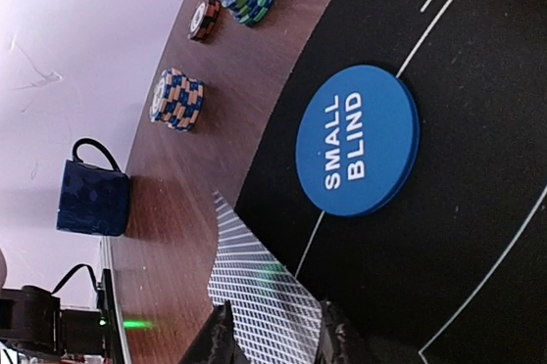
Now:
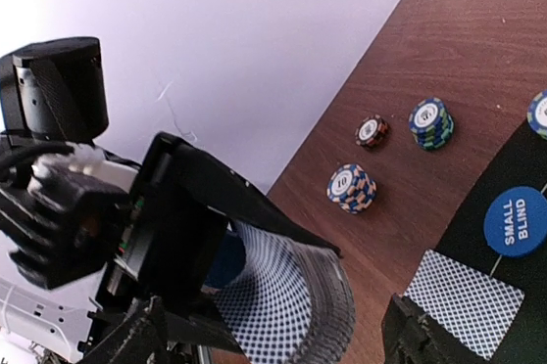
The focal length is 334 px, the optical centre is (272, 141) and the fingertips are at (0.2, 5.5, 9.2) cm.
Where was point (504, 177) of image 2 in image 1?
[332, 51]
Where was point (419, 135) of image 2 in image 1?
[232, 9]
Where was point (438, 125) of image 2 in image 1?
out of view
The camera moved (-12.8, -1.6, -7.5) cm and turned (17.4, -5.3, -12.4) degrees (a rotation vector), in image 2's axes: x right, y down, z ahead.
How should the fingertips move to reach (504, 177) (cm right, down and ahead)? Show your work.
Match in image 1: (332, 51)
Lens distortion: too large to triangulate
Depth by eye: about 19.6 cm
Right of the camera: about 16.4 cm
Down from the camera: about 2.6 cm
From the fingertips = (right, down, depth) - fingertips = (16.4, 2.6, 19.6) - (0.2, 5.5, 9.2) = (16.2, -2.9, 10.4) cm
Would closing now pinch that exact spot? no
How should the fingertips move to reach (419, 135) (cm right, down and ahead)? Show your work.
Match in image 1: (232, 9)
Lens distortion: too large to triangulate
Depth by eye: about 28.1 cm
Right of the camera: about 13.2 cm
Down from the camera: about -0.5 cm
From the fingertips = (right, down, depth) - fingertips = (13.2, -0.5, 28.1) - (0.2, 5.5, 9.2) = (13.0, -6.0, 18.9) cm
Would closing now pinch that exact spot? no
